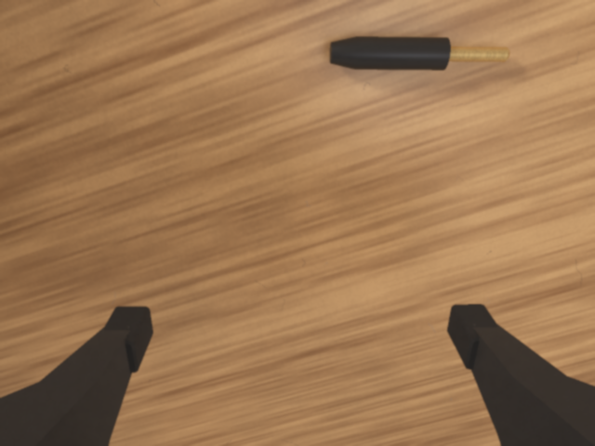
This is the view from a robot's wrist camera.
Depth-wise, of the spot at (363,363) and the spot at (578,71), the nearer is the spot at (578,71).
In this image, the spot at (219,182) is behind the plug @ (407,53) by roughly 2.4 cm.
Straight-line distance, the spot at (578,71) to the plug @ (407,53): 5.6 cm.
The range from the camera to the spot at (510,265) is 16.9 cm.
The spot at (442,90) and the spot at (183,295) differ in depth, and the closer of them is the spot at (442,90).
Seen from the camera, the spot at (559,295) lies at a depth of 17.5 cm.
